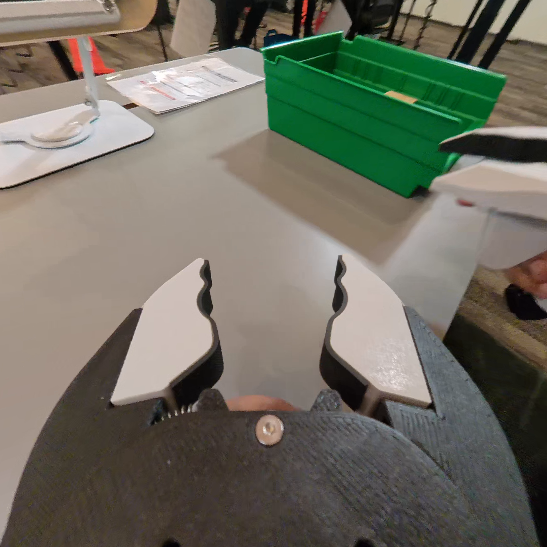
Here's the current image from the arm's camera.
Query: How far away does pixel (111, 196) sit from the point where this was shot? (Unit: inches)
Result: 11.1 in
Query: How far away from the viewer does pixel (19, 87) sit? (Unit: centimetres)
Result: 197.5 cm
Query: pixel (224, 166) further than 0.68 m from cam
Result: no
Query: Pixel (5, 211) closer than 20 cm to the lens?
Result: no
